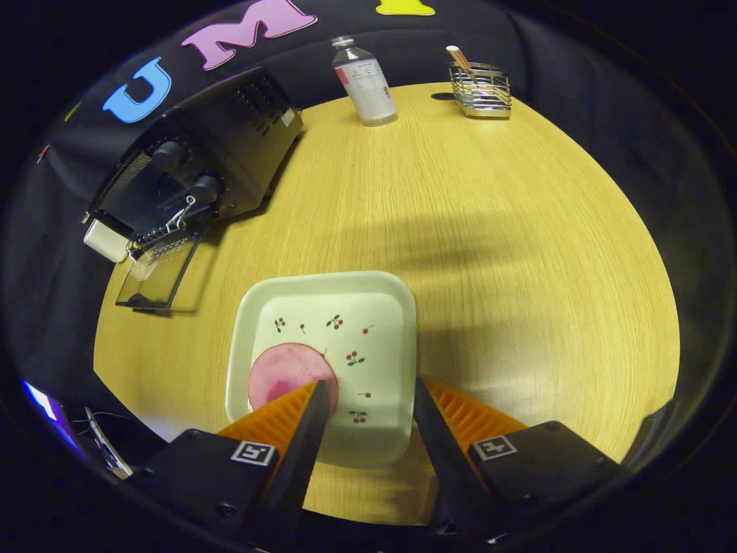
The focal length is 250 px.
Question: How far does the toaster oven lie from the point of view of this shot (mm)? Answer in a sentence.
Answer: It's 195 mm away.

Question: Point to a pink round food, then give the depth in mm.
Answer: 290,375, 169 mm

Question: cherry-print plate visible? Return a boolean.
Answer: true

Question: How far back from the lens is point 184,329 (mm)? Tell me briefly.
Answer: Somewhere near 237 mm.

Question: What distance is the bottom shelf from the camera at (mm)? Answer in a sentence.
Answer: I can't tell, because I don't see any bottom shelf.

